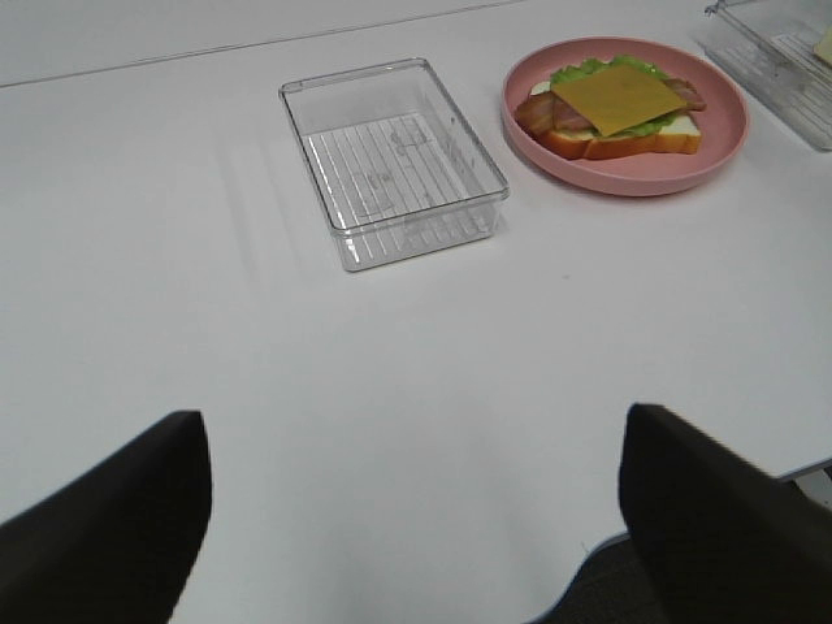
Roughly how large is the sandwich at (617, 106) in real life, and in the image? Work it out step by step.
Actual size: about 16.6 cm
Endpoints: (515, 113), (704, 101)
Size in pixels = sqrt((704 - 515)^2 + (113 - 101)^2) = 189 px
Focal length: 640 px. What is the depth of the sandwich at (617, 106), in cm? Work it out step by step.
Depth = focal length * actual size / size in pixels = 640 * 16.6 / 189 = 56.2 cm
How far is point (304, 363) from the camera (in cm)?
42.2
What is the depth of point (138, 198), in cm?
52.5
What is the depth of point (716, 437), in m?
0.389
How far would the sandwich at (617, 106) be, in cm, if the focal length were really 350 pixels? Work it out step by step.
Depth = focal length * actual size / size in pixels = 350 * 16.6 / 189 = 30.7 cm
